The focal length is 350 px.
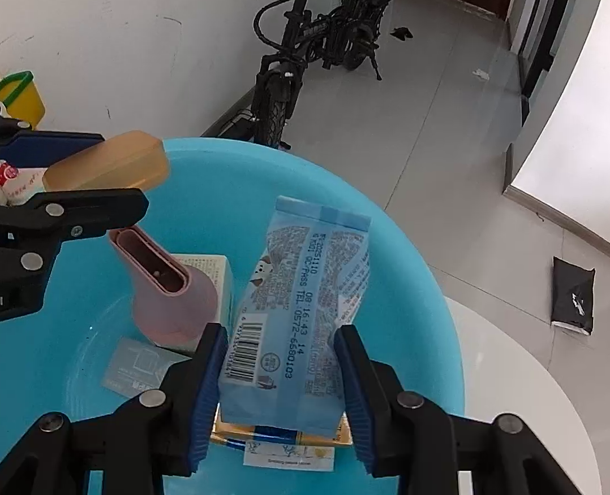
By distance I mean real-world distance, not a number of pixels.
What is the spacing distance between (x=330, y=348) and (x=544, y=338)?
1247 mm

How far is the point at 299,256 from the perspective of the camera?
0.122 m

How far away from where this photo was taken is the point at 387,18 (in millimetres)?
2220

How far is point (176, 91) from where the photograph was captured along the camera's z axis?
1.098 meters

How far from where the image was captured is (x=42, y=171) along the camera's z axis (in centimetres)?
33.5

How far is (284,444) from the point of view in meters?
0.187

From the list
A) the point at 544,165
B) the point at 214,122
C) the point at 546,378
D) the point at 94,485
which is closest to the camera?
the point at 94,485

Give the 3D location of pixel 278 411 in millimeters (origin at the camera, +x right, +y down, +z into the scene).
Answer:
(-7, 51, 100)

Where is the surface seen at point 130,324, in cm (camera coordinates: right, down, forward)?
(-14.3, 6.4, 25.7)

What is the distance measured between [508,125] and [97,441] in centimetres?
204.4

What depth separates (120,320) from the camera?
0.257 m

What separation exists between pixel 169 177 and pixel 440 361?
20.1 cm

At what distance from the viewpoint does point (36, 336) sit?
19.8 centimetres

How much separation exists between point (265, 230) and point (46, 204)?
6.05 inches

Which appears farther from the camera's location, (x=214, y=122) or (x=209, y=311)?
(x=214, y=122)

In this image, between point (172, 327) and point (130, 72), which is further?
point (130, 72)

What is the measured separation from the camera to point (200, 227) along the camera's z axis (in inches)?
9.73

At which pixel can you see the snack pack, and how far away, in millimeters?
[301,312], 109 millimeters
